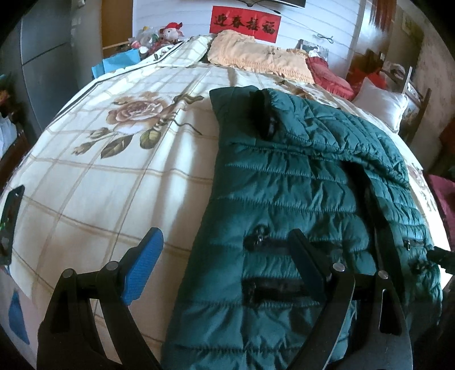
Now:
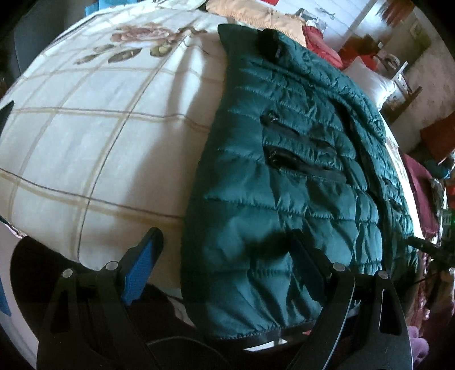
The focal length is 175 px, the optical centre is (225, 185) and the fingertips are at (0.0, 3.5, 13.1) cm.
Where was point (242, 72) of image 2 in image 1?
[230, 168]
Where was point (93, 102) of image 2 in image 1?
[87, 215]
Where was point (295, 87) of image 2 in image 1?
[296, 168]
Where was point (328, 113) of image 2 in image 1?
[337, 192]
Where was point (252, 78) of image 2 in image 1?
[240, 175]
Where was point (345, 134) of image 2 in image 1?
[357, 216]
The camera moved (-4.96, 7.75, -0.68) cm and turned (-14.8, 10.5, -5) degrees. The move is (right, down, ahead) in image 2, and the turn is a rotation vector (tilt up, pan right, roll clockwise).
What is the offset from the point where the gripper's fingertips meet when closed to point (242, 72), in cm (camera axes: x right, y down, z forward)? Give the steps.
Same point in image 1: (230, 168)
Lens distortion: too large to triangulate
Estimated depth ≈ 19.6 cm
Right of the camera ≈ 2.4 cm
Down from the camera ≈ -14.9 cm
From the fingertips = (right, down, depth) - fingertips = (2.4, -14.9, 19.6) - (0.0, 3.5, 13.1) = (2.4, -18.4, 6.5) cm
Between the fingers? no
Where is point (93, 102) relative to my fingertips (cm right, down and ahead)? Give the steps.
Same point in image 1: (87, 215)
Lens distortion: significant, but it mostly cancels in the depth
With the camera's turn undone = (87, 215) rotated by (14.8, -10.5, 5) degrees = (25, 155)
Parallax in x = 25 - 93 = -68 px
Pixels from centre = 25 - 225 = -200 px
Depth = (focal length * move right - pixels from centre * move ahead) / parallax = (175 * (-4.96) - (-200) * (-0.68)) / (-68) = (-868 - 136) / (-68) = -1004 / (-68) = 14.8 cm
Right of the camera ≈ -15.7 cm
Down from the camera ≈ -10.0 cm
From the fingertips = (right, down, depth) - fingertips = (-15.7, -10.0, 14.8) - (0.0, 3.5, 13.1) = (-15.7, -13.5, 1.7) cm
Between the fingers? no
